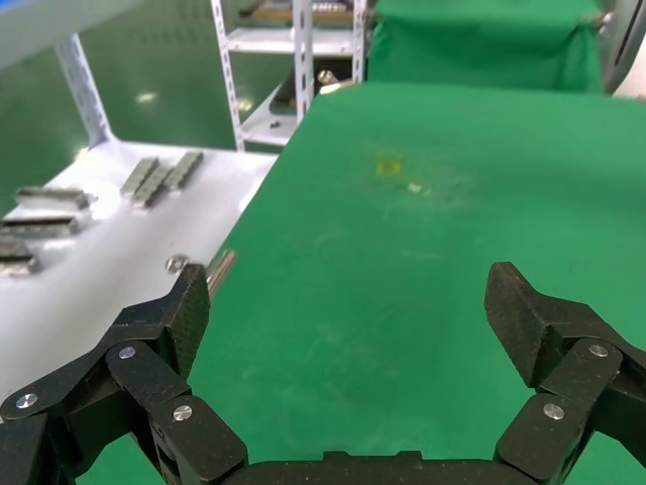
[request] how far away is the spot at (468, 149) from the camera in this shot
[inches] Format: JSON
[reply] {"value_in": 23.9}
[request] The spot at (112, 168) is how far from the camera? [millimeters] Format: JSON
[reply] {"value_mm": 762}
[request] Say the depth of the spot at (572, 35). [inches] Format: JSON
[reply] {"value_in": 41.9}
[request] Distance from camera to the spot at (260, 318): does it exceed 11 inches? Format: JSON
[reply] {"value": true}
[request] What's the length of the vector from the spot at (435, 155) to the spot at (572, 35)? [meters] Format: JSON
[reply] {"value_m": 0.749}
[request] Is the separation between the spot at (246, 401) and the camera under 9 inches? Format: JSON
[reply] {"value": false}
